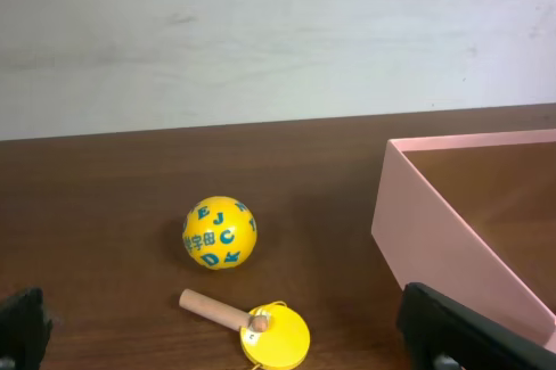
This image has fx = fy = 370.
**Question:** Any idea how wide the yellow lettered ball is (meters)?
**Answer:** 0.065 meters

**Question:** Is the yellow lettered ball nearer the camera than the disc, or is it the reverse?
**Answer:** the disc

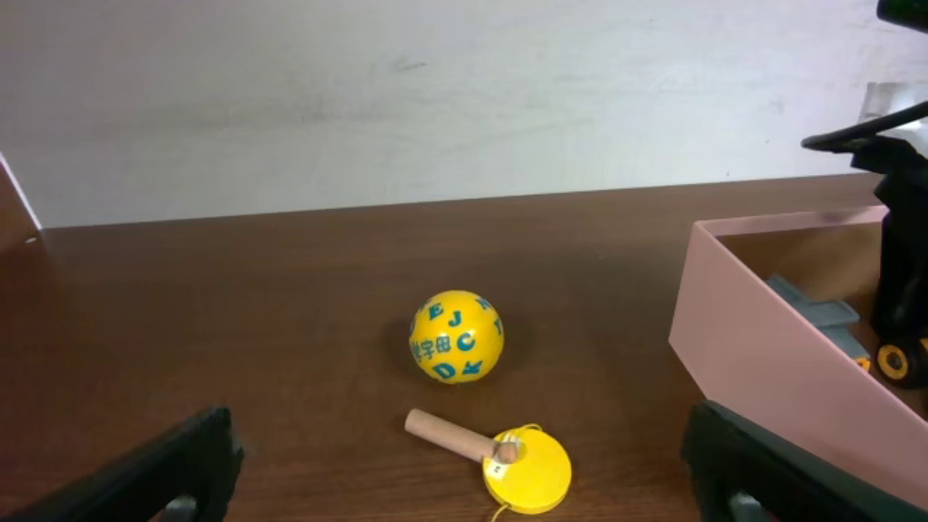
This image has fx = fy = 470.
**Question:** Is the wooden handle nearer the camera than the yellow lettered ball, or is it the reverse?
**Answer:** the wooden handle

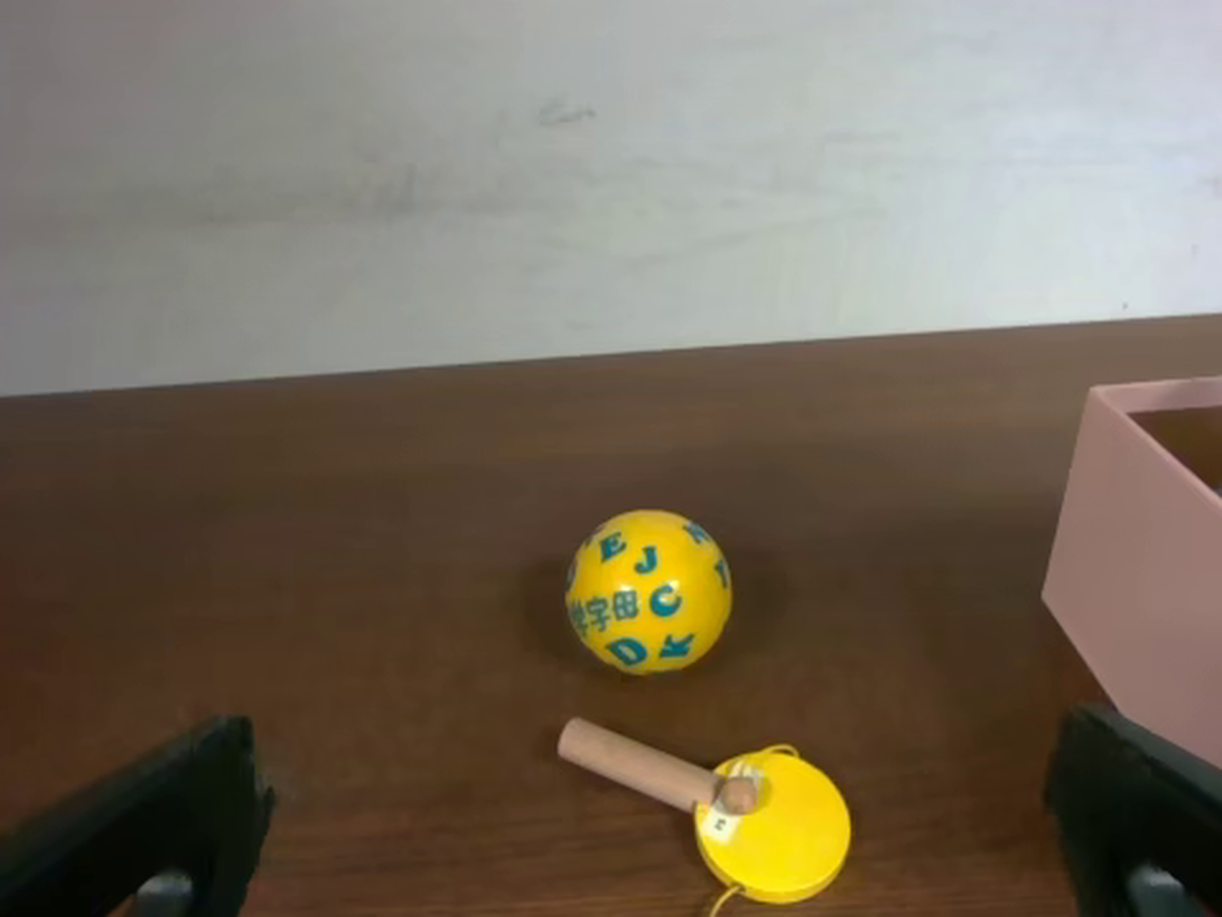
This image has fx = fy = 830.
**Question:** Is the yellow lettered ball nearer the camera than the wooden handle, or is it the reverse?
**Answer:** the wooden handle

